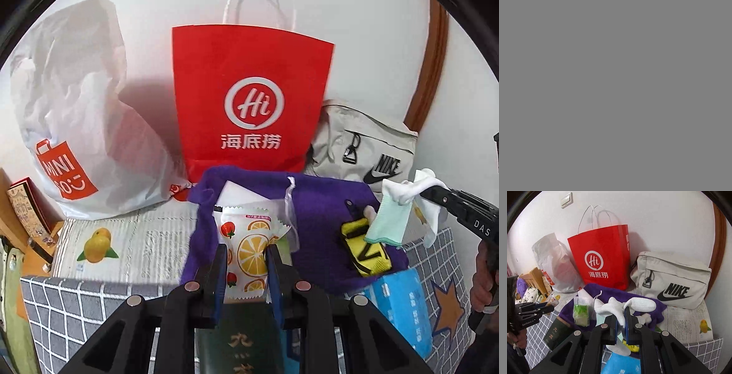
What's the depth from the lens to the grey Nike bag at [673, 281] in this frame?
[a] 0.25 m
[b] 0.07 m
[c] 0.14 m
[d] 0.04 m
[a] 0.25 m
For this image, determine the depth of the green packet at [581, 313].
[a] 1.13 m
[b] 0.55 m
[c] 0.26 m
[c] 0.26 m
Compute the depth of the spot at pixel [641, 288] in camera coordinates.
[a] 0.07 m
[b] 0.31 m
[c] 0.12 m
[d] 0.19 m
[b] 0.31 m
